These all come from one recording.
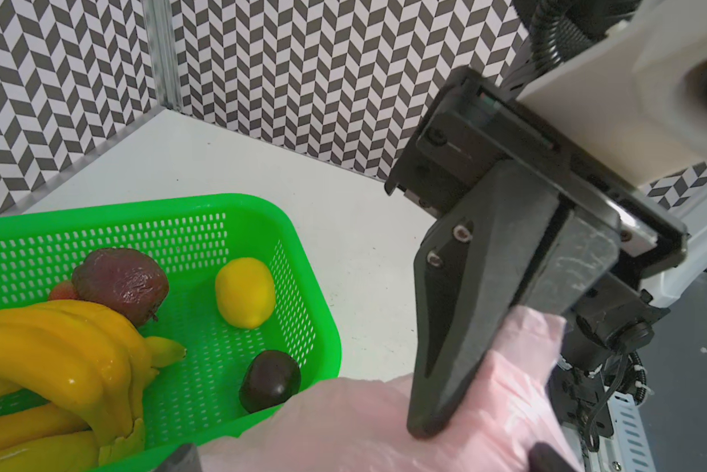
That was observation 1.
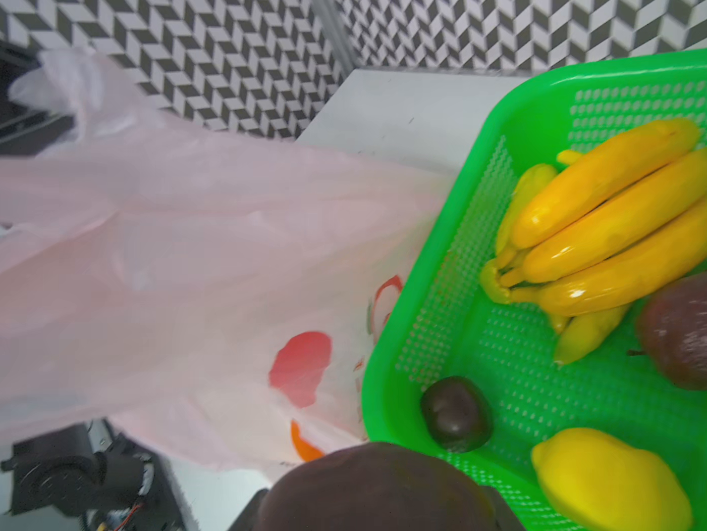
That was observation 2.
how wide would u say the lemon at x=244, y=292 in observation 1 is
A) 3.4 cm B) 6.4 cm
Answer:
B
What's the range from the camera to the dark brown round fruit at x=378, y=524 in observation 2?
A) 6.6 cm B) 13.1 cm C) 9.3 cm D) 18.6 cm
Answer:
A
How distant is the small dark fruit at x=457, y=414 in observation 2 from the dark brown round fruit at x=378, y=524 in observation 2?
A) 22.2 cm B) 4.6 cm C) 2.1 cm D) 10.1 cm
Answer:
A
